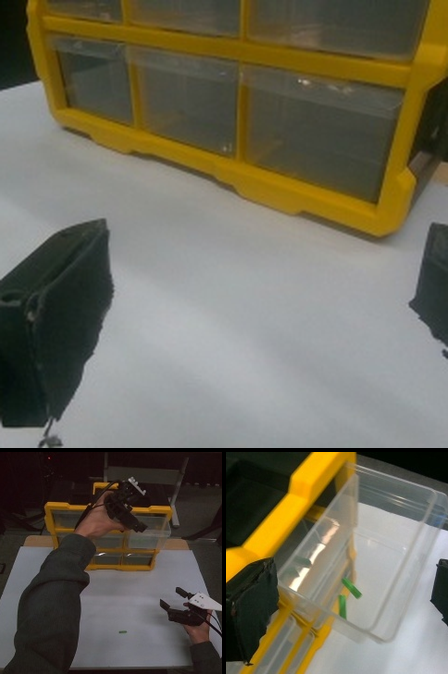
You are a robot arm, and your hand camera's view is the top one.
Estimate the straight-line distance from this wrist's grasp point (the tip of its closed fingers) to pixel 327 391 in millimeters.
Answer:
119

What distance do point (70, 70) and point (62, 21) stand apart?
51 mm

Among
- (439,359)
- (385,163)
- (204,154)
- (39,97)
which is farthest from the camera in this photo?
(39,97)

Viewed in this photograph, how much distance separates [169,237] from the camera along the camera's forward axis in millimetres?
297

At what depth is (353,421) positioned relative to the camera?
0.601 feet

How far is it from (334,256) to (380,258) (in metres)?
0.03

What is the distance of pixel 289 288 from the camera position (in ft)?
0.83

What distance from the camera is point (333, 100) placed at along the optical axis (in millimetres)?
259

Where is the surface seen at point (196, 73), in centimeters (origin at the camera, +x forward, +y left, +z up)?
(31.4, 2.1, 11.6)

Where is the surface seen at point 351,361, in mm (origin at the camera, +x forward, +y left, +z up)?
(209, -66, -71)

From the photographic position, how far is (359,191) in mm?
289

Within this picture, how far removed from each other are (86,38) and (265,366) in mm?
339

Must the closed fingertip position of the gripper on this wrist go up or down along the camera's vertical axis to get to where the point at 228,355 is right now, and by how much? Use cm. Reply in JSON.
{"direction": "down", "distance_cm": 6.3}

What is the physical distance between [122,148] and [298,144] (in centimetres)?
19.3

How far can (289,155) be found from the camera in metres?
0.31

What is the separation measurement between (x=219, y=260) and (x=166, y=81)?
0.570 feet

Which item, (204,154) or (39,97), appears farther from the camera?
(39,97)

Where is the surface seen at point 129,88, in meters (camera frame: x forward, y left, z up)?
(0.378, 0.088, 0.126)

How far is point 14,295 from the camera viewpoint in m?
0.07

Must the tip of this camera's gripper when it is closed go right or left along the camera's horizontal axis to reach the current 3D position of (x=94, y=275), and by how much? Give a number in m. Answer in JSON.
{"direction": "left", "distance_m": 0.036}

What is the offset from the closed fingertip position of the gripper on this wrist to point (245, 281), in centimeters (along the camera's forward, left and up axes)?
(14.7, -0.5, -3.0)

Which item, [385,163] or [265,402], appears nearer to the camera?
[265,402]

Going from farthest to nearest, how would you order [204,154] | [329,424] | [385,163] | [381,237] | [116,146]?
[116,146] > [204,154] > [381,237] > [385,163] > [329,424]

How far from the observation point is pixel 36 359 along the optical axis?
6.6cm

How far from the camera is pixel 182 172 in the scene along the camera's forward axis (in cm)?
38.0

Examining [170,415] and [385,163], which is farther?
[385,163]

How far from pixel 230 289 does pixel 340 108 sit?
140mm
